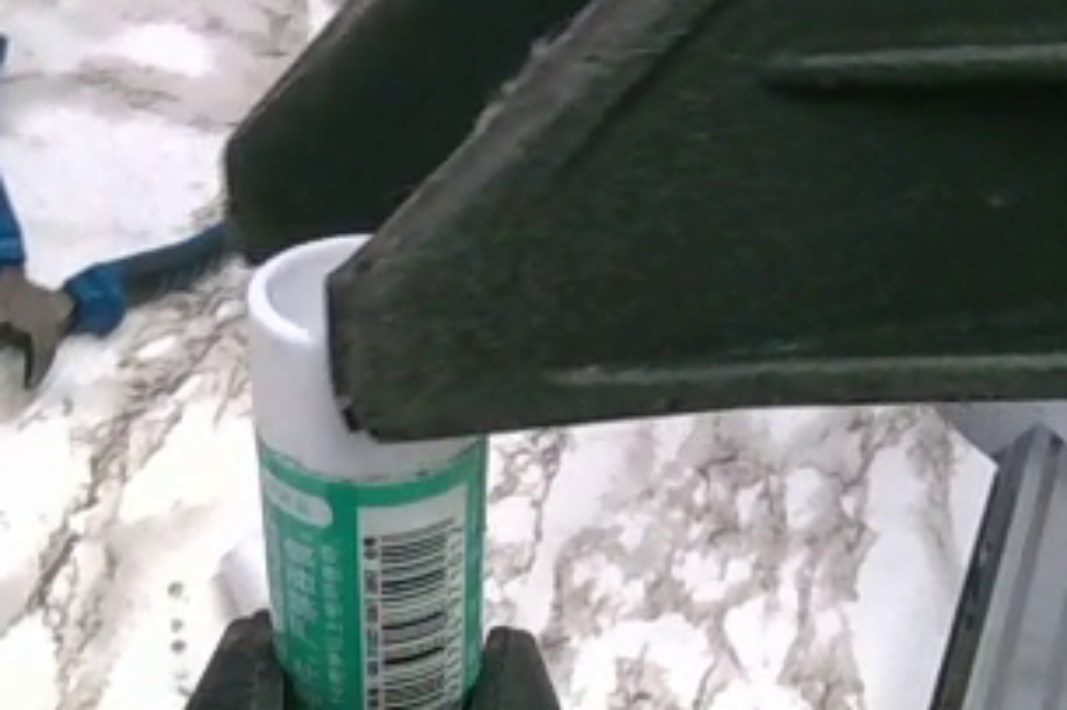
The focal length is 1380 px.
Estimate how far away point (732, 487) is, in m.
0.60
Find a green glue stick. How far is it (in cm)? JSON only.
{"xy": [372, 529], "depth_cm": 10.8}
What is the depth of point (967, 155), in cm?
10.2
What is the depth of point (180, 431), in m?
0.47
